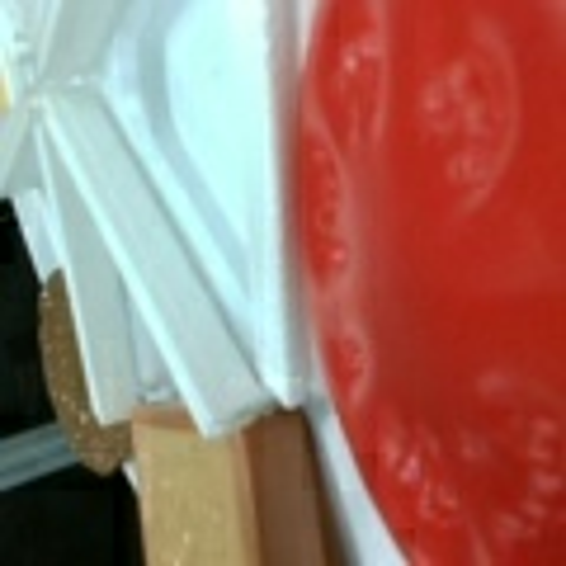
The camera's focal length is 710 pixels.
Input: Which sits closer to the camera, the bread square at (200, 497) or pixel (68, 530), in this frame?
Output: bread square at (200, 497)
Input: What's the camera's distance to pixel (351, 488) in centimetres?
Output: 11.8
Input: Can you tell how far pixel (181, 228) is from the camera in centimetres?
Output: 12.9
Input: How far does pixel (351, 87) lie from the point of view of this shot in centimetres?
Output: 7.0
Input: I need to know if pixel (280, 360) is closer than 7.2 cm to the camera.
Output: No.
Input: What's the range from the camera to pixel (16, 341) in centimetres?
Output: 69.1
